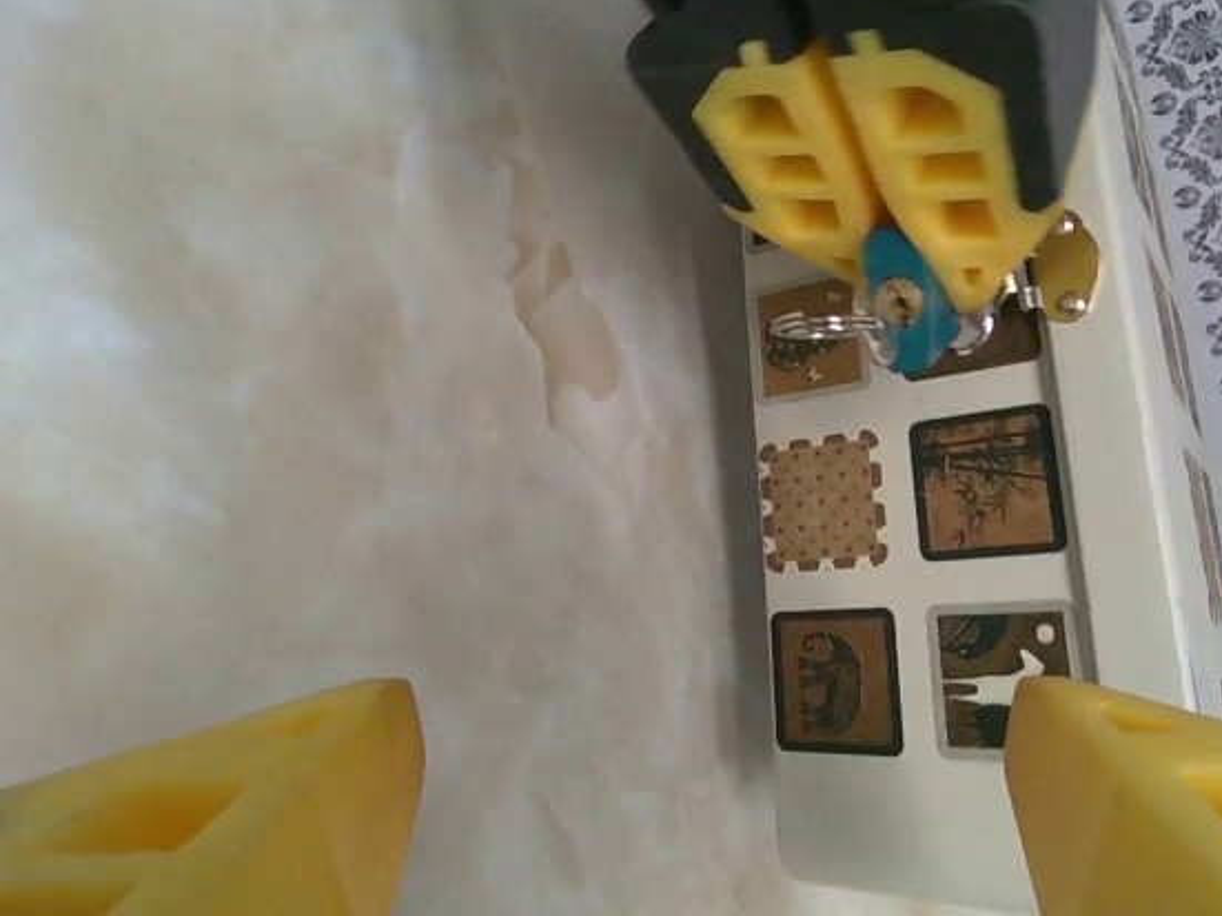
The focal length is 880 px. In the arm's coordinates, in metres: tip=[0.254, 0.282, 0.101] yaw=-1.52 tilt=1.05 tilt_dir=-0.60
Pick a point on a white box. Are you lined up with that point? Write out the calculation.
White box: pixel (1107, 562)
Spot straight below the gripper: (333, 703)
Offset right in the picture ~ 0.094 m
Offset up in the picture ~ 0.024 m
Picture right, in the arm's axes = (cos(yaw), sin(yaw)) = (cos(-1.52), sin(-1.52)) = (0.051, -0.999)
Picture up, in the arm's axes = (-sin(yaw), cos(yaw)) = (0.999, 0.051)
Move = offset right * picture right + offset up * picture up = 0.094 * (0.051, -0.999) + 0.024 * (0.999, 0.051) = (0.029, -0.093) m
New position = tip + move = (0.254, 0.282) + (0.029, -0.093) = (0.283, 0.189) m
Length of the move = sqrt(0.029**2 + (-0.093)**2) = 0.097 m
Lined up (within 0.02 m)? 0.097 >= 0.02, so no
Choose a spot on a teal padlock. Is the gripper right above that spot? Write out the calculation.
Teal padlock: pixel (899, 309)
Spot straight below the gripper: (333, 703)
Offset right in the picture ~ 0.044 m
Offset up in the picture ~ 0.062 m
Picture right, in the arm's axes = (cos(yaw), sin(yaw)) = (cos(-1.52), sin(-1.52)) = (0.051, -0.999)
Picture up, in the arm's axes = (-sin(yaw), cos(yaw)) = (0.999, 0.051)
Move = offset right * picture right + offset up * picture up = 0.044 * (0.051, -0.999) + 0.062 * (0.999, 0.051) = (0.064, -0.041) m
New position = tip + move = (0.254, 0.282) + (0.064, -0.041) = (0.318, 0.241) m
Length of the move = sqrt(0.064**2 + (-0.041)**2) = 0.076 m
Lined up (within 0.02 m)? 0.076 >= 0.02, so no
